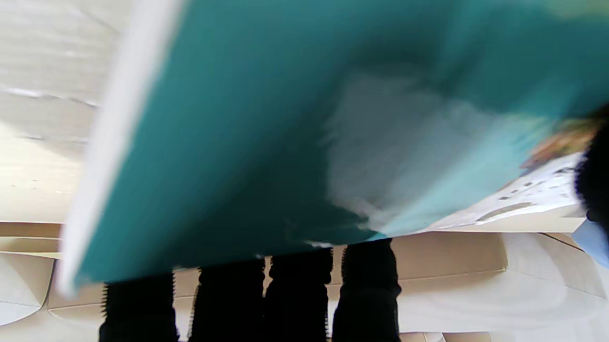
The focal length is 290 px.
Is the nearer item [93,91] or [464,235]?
[93,91]

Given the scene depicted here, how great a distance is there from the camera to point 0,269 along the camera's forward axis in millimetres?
415

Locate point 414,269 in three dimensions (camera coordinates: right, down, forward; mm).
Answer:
(199, 178, 525)

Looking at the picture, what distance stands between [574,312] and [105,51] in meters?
0.825

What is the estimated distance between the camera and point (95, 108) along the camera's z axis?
8.5cm

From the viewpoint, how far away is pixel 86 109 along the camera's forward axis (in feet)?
0.284

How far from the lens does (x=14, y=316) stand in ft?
1.357

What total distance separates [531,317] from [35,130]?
2.435ft

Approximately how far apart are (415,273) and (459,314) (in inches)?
4.10

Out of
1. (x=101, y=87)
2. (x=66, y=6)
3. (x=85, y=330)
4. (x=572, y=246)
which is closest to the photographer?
(x=66, y=6)

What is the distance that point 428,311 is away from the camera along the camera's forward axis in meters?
0.509

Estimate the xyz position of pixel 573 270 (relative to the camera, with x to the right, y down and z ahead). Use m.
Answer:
(0.561, 0.206, 0.595)

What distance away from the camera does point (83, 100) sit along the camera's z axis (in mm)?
81

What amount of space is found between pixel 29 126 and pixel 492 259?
67.4cm

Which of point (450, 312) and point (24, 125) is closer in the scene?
point (24, 125)

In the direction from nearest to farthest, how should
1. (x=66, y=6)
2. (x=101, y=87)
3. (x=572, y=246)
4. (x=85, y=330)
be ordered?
1. (x=66, y=6)
2. (x=101, y=87)
3. (x=85, y=330)
4. (x=572, y=246)

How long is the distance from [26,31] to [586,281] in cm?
87.7

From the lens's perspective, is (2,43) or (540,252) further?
(540,252)

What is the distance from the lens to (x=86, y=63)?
66 millimetres

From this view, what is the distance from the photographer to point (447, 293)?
20.46 inches

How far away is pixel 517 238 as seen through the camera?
0.582m

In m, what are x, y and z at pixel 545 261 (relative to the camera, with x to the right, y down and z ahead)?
(0.491, 0.184, 0.583)

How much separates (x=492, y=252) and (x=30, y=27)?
0.682 m
